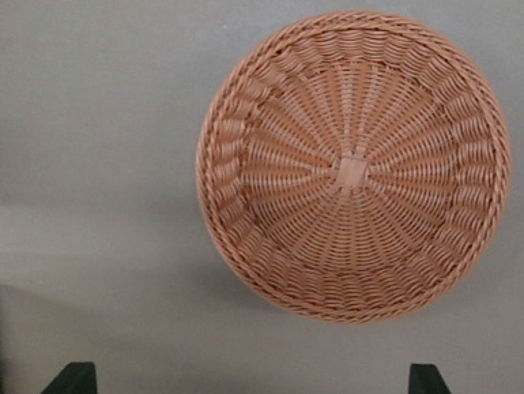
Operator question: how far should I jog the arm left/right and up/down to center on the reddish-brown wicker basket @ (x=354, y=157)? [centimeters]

right by 7.3 cm, up by 3.5 cm

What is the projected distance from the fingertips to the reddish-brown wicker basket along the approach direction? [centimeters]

38.3 cm

